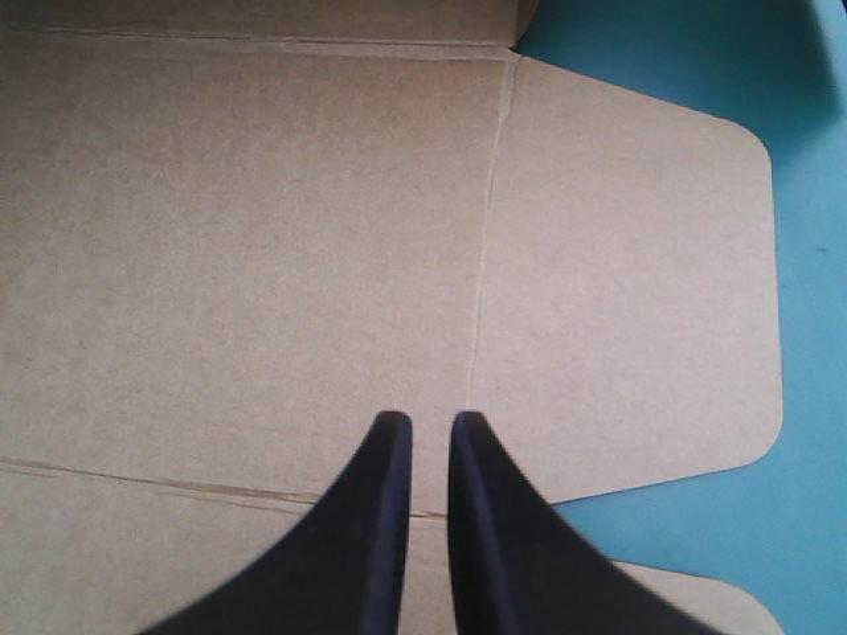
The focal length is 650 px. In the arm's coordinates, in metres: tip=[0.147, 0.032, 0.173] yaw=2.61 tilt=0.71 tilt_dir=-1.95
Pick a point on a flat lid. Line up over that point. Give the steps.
Flat lid: at (240, 225)
Spot straight below the gripper: (459, 484)
Error right in the image: about -0.083 m
Error up in the image: about 0.093 m
Image right, in the arm's axes = (cos(yaw), sin(yaw)) = (cos(2.61), sin(2.61)) = (-0.862, 0.507)
Image up, in the arm's axes = (-sin(yaw), cos(yaw)) = (-0.507, -0.862)
Move = error right * image right + error up * image up = -0.083 * (-0.862, 0.507) + 0.093 * (-0.507, -0.862) = (0.024, -0.122) m
Goal = tip + move = (0.147, 0.032) + (0.024, -0.122) = (0.171, -0.090) m
Distance to move = sqrt(0.024^2 + (-0.122)^2) = 0.124 m
Lined up before moving (within 0.02 m)? 0.124 >= 0.02, so no
